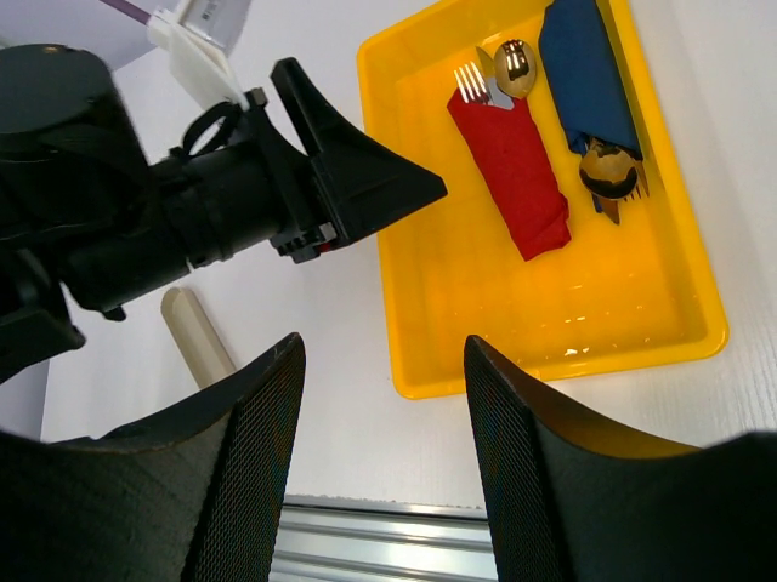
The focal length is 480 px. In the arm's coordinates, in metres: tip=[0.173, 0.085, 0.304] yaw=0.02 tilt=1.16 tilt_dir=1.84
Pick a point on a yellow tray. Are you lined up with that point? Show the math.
Yellow tray: pixel (624, 300)
Going straight down, the gripper lands at: (559, 377)
Offset right in the image: about 0.056 m
Offset up in the image: about 0.062 m
Image right, in the arm's axes = (cos(yaw), sin(yaw)) = (cos(0.02), sin(0.02)) = (1.000, 0.020)
Image up, in the arm's axes = (-sin(yaw), cos(yaw)) = (-0.020, 1.000)
Move = offset right * image right + offset up * image up = 0.056 * (1.000, 0.020) + 0.062 * (-0.020, 1.000) = (0.055, 0.063) m
New position = tip + move = (0.173, 0.085) + (0.055, 0.063) = (0.228, 0.148) m
Length of the move = sqrt(0.055^2 + 0.063^2) = 0.084 m
Lined up (within 0.02 m)? 0.084 >= 0.02, so no
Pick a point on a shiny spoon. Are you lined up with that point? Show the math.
Shiny spoon: pixel (514, 61)
Going straight down, the gripper lands at: (559, 377)
Offset right in the image: about -0.016 m
Offset up in the image: about 0.294 m
Image right, in the arm's axes = (cos(yaw), sin(yaw)) = (cos(0.02), sin(0.02)) = (1.000, 0.020)
Image up, in the arm's axes = (-sin(yaw), cos(yaw)) = (-0.020, 1.000)
Move = offset right * image right + offset up * image up = -0.016 * (1.000, 0.020) + 0.294 * (-0.020, 1.000) = (-0.022, 0.294) m
New position = tip + move = (0.173, 0.085) + (-0.022, 0.294) = (0.151, 0.379) m
Length of the move = sqrt((-0.022)^2 + 0.294^2) = 0.295 m
Lined up (within 0.02 m)? 0.295 >= 0.02, so no
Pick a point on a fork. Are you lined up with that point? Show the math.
Fork: pixel (470, 81)
Going straight down, the gripper lands at: (559, 377)
Offset right in the image: about -0.063 m
Offset up in the image: about 0.295 m
Image right, in the arm's axes = (cos(yaw), sin(yaw)) = (cos(0.02), sin(0.02)) = (1.000, 0.020)
Image up, in the arm's axes = (-sin(yaw), cos(yaw)) = (-0.020, 1.000)
Move = offset right * image right + offset up * image up = -0.063 * (1.000, 0.020) + 0.295 * (-0.020, 1.000) = (-0.069, 0.294) m
New position = tip + move = (0.173, 0.085) + (-0.069, 0.294) = (0.104, 0.379) m
Length of the move = sqrt((-0.069)^2 + 0.294^2) = 0.302 m
Lined up (within 0.02 m)? 0.302 >= 0.02, so no
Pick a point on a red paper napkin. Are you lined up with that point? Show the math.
Red paper napkin: pixel (503, 138)
Going straight down, the gripper lands at: (559, 377)
Offset right in the image: about -0.030 m
Offset up in the image: about 0.216 m
Image right, in the arm's axes = (cos(yaw), sin(yaw)) = (cos(0.02), sin(0.02)) = (1.000, 0.020)
Image up, in the arm's axes = (-sin(yaw), cos(yaw)) = (-0.020, 1.000)
Move = offset right * image right + offset up * image up = -0.030 * (1.000, 0.020) + 0.216 * (-0.020, 1.000) = (-0.034, 0.215) m
New position = tip + move = (0.173, 0.085) + (-0.034, 0.215) = (0.139, 0.300) m
Length of the move = sqrt((-0.034)^2 + 0.215^2) = 0.218 m
Lined up (within 0.02 m)? 0.218 >= 0.02, so no
